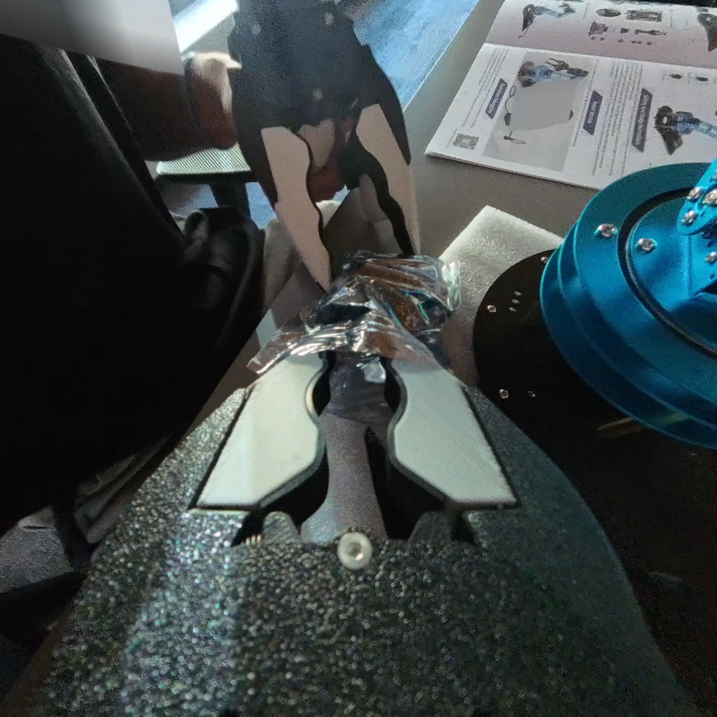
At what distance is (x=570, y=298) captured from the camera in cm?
12.2

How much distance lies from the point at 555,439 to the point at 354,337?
4.91 inches

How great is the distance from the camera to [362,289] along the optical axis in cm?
13.9

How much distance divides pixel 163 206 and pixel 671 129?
480 millimetres

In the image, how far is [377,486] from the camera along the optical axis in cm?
15.9

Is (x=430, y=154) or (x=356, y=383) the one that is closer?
(x=356, y=383)

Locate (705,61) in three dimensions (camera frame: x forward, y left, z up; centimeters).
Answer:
(29.9, -34.5, 29.5)

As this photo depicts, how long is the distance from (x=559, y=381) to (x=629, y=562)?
85 mm

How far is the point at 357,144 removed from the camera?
0.618 feet

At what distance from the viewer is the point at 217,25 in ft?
4.250

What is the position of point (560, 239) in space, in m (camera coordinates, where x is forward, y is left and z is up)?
(0.221, -0.148, 0.087)

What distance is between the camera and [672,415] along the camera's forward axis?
11.2 centimetres

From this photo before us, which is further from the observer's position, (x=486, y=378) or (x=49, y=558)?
(x=49, y=558)

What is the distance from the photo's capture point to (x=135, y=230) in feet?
0.804

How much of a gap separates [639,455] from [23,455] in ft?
1.236

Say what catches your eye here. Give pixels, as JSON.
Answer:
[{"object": "open booklet", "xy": [582, 96]}]

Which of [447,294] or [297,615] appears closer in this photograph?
[297,615]

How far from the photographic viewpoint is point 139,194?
0.245 m
